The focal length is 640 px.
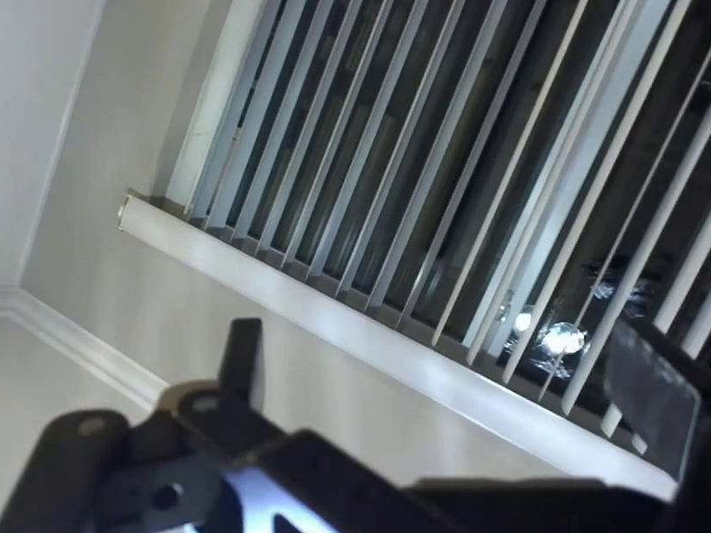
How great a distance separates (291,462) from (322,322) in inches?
56.09

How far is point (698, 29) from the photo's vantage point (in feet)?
4.350

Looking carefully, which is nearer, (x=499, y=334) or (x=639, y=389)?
(x=639, y=389)

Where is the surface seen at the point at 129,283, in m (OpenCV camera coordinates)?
(-0.624, 0.046, 1.727)

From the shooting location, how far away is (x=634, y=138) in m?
1.356

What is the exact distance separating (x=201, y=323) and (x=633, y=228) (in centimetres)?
104.4

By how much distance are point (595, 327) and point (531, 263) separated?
18.9 cm

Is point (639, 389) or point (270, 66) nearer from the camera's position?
point (639, 389)

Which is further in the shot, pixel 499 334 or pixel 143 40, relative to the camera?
pixel 143 40

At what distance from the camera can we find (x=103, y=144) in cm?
174.0

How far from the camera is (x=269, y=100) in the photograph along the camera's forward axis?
1628mm

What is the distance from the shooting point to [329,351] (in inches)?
59.88

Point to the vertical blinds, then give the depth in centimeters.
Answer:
(385,125), 153.1 centimeters

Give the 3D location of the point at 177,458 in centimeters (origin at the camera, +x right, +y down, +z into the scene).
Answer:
(-3.1, 3.3, 10.8)

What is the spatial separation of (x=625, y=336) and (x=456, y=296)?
4.228ft

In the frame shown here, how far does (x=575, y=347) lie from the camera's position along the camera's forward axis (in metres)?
1.403

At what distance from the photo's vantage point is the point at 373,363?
4.856ft

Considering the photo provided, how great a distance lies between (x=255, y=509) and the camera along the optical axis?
94mm
